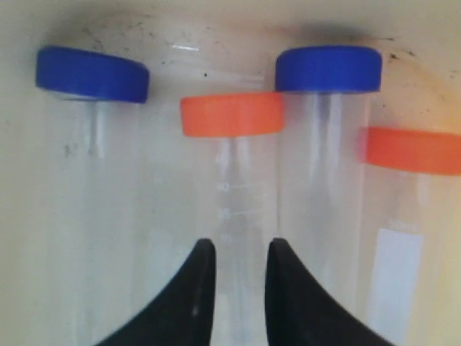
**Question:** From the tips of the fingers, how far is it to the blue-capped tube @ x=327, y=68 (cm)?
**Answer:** roughly 6.7 cm

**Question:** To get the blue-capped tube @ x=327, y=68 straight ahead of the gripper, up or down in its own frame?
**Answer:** up

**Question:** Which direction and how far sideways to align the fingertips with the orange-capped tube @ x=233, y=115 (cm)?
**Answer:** left 0.2 cm

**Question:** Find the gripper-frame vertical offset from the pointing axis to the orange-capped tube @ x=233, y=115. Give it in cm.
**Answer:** up 4.6 cm

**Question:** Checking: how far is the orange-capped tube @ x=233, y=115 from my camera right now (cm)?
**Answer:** roughly 11.6 cm

